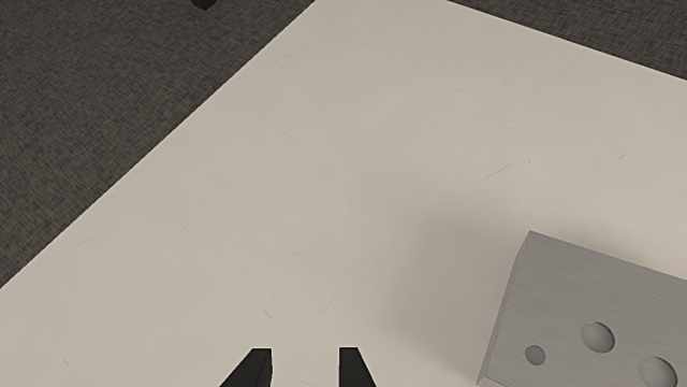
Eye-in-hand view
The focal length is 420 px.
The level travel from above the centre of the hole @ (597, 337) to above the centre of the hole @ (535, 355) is 4.1 cm.
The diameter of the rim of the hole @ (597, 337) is 2.0 cm.
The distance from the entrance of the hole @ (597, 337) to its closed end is 0.4 cm.
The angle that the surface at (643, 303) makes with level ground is 0°.
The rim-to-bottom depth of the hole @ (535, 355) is 0.5 cm.
